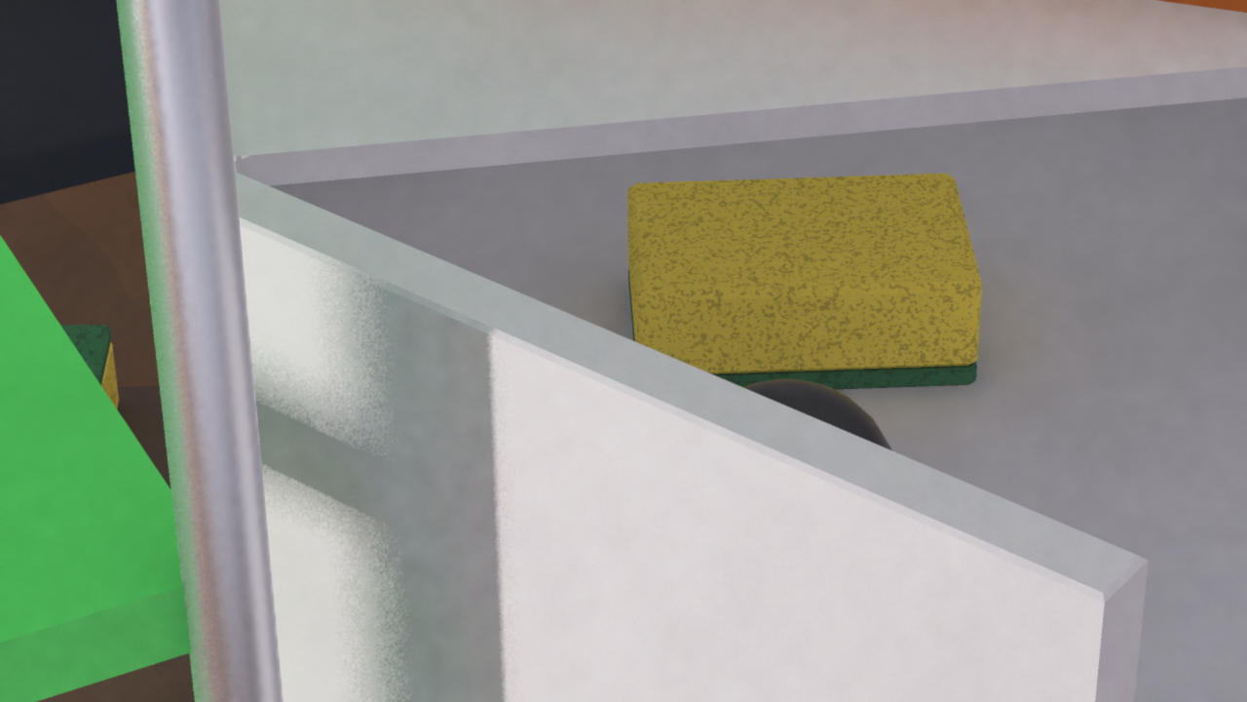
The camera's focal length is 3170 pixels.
Question: How far from the camera would you say the sponge at (808,279) is?
Answer: Approximately 86.8 cm.

Question: the camera and the spot at pixel (905,412) more than 130 cm apart? True or false?
Answer: False.

Question: Say the depth of the spot at pixel (64,180).
Answer: Approximately 151.4 cm.

Question: I need to know which is nearer the camera, the spot at pixel (303,146) or the spot at pixel (110,350).
Answer: The spot at pixel (303,146).

Question: How far does the spot at pixel (774,484) lie from the point of view of this shot?
Answer: Approximately 54.8 cm.

Question: When you look at this photo, can you tell me which of the two, the spot at pixel (597,630) or the spot at pixel (1004,304), is positioned farther away from the camera that took it?
Answer: The spot at pixel (1004,304).

Question: How much distance lies between the sponge at (808,279) and the spot at pixel (905,412), point to point?
Answer: Approximately 4.6 cm.

